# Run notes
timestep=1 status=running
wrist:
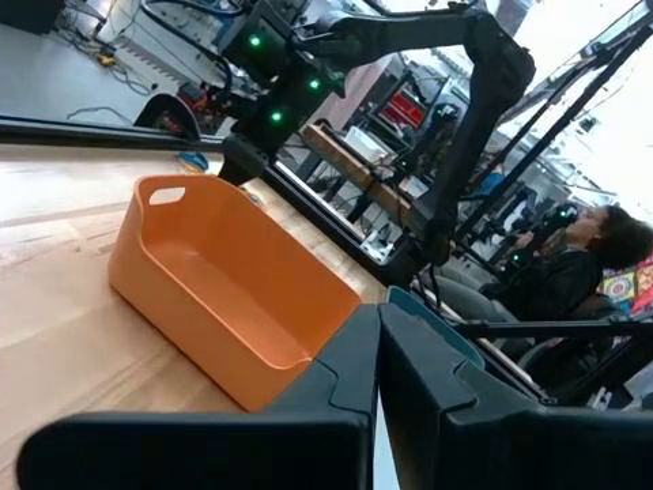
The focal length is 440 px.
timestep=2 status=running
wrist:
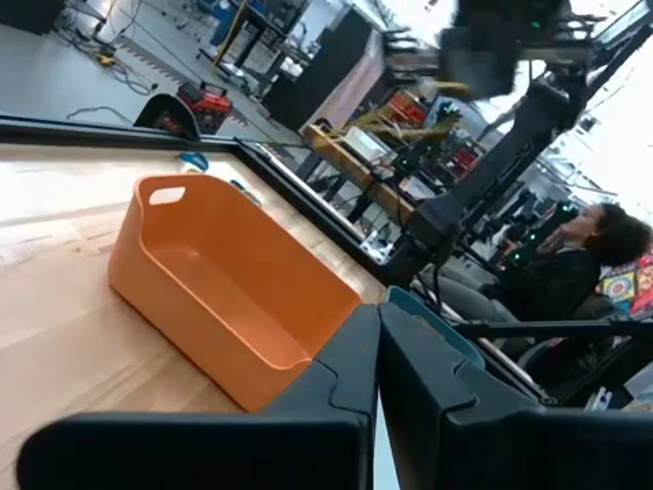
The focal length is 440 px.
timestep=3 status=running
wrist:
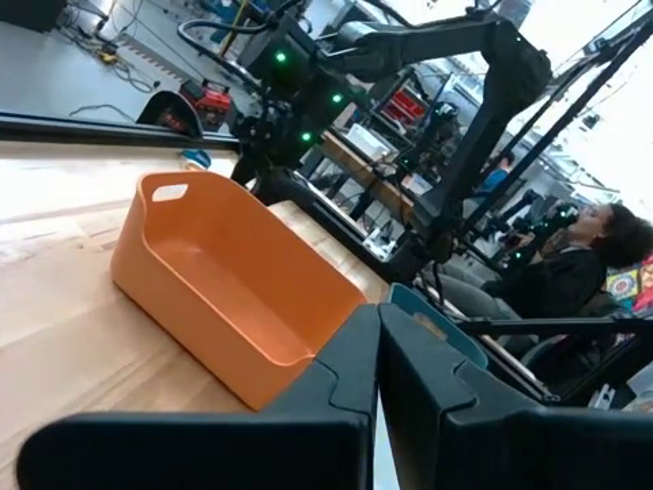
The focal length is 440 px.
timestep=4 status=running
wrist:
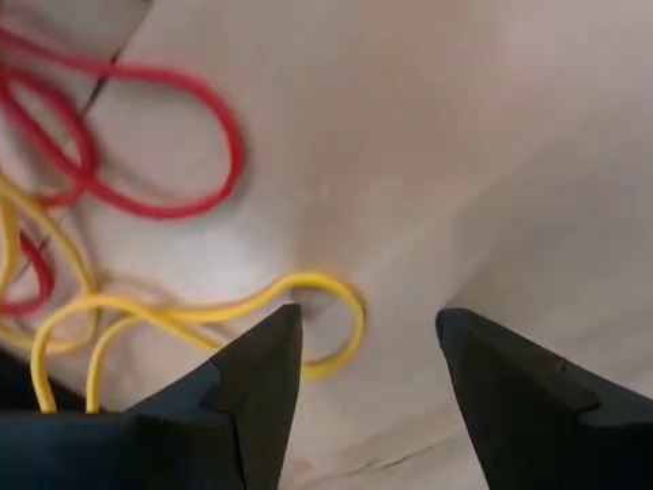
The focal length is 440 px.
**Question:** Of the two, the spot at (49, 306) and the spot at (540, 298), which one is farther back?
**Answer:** the spot at (49, 306)

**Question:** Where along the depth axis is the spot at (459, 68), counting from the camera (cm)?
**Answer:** 7.4cm

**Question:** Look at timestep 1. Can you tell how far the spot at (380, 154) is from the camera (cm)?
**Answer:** 229.4cm

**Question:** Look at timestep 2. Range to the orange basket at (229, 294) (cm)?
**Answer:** 42.4cm

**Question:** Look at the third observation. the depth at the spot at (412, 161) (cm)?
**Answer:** 215.2cm

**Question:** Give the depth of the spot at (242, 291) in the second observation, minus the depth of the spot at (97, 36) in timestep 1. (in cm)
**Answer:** -350.7cm

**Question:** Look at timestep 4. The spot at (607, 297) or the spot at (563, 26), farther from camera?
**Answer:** the spot at (607, 297)

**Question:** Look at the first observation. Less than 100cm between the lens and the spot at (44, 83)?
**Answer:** no

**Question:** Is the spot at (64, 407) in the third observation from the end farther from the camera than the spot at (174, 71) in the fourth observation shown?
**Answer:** yes

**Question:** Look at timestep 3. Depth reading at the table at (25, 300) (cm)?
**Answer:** 27.8cm

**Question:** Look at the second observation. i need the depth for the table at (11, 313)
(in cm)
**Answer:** 26.7cm

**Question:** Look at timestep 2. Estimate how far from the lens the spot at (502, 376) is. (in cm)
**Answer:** 75.0cm

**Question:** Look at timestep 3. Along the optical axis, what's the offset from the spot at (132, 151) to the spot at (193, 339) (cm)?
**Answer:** -21.2cm

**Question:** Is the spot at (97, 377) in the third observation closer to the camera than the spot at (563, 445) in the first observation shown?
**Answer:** no

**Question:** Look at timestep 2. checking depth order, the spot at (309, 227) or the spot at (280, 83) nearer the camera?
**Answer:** the spot at (309, 227)

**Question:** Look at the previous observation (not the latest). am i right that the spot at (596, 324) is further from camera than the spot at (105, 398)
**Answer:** yes

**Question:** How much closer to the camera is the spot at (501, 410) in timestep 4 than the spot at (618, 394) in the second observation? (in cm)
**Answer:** 63.4cm

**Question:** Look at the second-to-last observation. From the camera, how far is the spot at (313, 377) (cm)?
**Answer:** 6.8cm

